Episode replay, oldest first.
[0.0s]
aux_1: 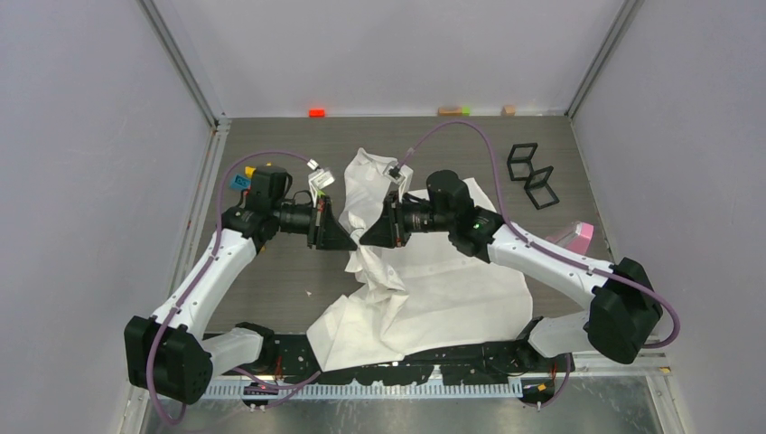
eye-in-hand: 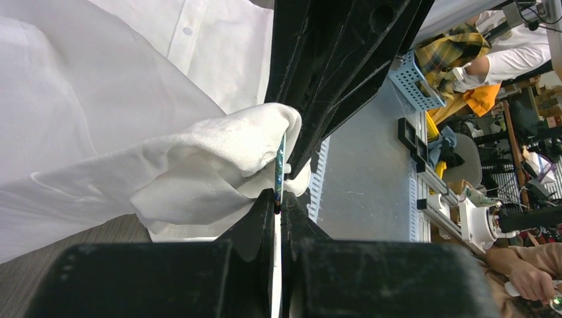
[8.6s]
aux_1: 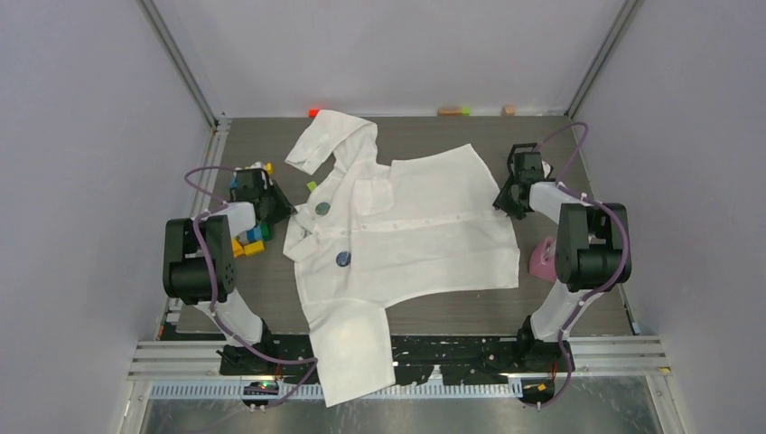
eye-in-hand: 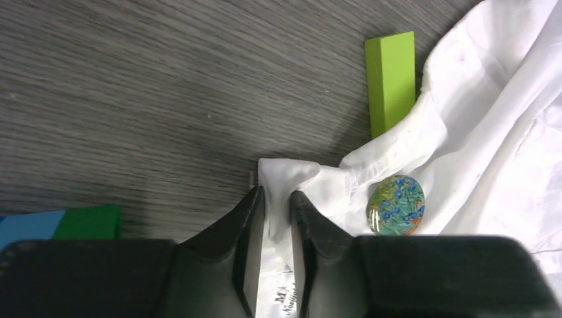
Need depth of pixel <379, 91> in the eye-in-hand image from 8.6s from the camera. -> 6.3 inches
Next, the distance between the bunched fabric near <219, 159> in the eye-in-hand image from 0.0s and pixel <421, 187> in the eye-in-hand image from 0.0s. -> 32.6 inches
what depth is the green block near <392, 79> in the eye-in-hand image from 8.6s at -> 6.2 inches
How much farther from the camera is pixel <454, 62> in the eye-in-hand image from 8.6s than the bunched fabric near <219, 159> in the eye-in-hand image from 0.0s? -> 2.5 inches
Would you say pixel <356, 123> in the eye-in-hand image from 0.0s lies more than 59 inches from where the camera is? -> no
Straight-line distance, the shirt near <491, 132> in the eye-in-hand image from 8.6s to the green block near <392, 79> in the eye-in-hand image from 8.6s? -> 3.5 inches
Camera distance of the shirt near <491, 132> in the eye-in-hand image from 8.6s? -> 7.4 inches
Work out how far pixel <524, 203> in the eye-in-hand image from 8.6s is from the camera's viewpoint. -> 10.4 inches
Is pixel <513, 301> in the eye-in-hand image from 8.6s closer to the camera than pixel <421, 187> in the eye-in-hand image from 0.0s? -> yes
